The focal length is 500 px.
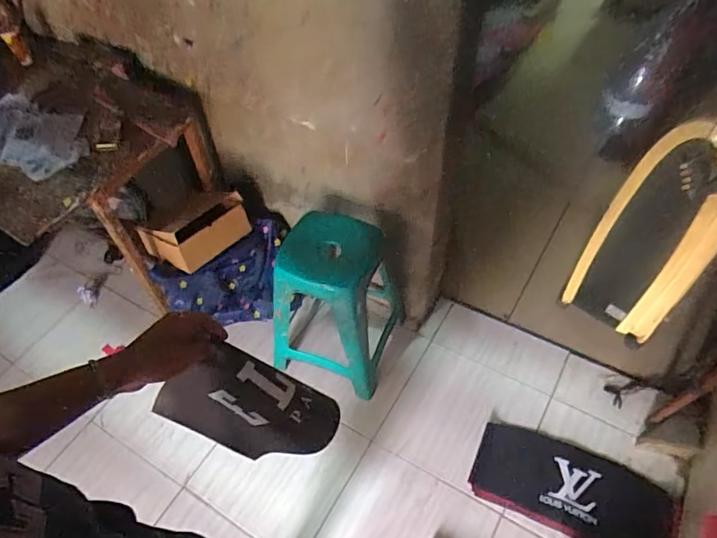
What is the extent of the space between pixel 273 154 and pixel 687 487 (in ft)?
4.695

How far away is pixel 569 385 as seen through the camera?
59.44 inches

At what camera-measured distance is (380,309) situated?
161.2cm

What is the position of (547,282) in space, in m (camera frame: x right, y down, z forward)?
(0.608, 0.049, 1.645)

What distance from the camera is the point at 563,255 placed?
168.4 centimetres

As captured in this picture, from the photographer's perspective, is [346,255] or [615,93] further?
[615,93]

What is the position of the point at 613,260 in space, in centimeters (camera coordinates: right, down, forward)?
(68.7, -1.8, 138.8)

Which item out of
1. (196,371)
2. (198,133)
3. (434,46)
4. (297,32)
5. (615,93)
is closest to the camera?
(196,371)

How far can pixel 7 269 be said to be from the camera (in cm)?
130.0

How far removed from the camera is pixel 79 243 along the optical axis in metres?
1.782

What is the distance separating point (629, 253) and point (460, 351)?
527 millimetres

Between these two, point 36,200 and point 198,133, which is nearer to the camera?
point 36,200

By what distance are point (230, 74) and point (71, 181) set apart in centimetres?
50.2

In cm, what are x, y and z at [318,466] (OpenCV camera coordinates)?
(-11.3, 55.1, 135.1)

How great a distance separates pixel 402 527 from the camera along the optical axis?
125.1 centimetres

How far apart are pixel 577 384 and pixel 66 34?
194.5 centimetres

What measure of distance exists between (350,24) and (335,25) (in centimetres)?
4.1

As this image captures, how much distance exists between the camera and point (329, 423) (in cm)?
65.9

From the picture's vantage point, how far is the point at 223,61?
1.351 metres

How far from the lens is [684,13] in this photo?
1761mm

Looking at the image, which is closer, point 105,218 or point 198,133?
point 105,218

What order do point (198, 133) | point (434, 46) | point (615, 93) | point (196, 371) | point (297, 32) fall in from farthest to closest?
point (615, 93), point (198, 133), point (297, 32), point (434, 46), point (196, 371)

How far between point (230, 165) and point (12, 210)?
0.651 meters
